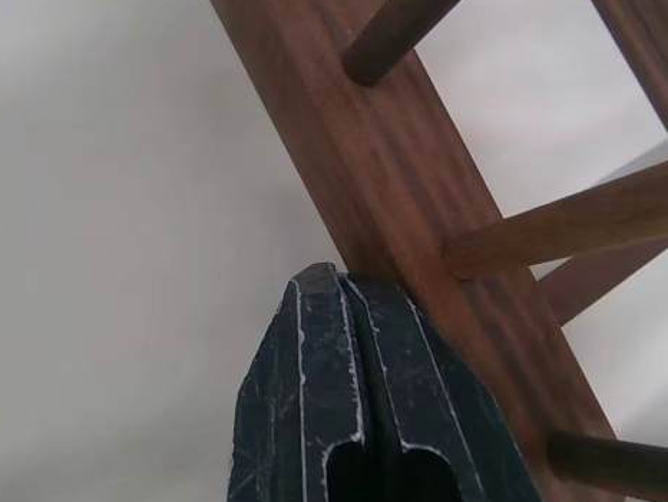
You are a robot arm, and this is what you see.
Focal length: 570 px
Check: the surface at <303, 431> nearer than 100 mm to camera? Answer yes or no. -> yes
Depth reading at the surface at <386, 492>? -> 64 mm
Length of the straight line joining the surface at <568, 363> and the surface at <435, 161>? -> 44 mm
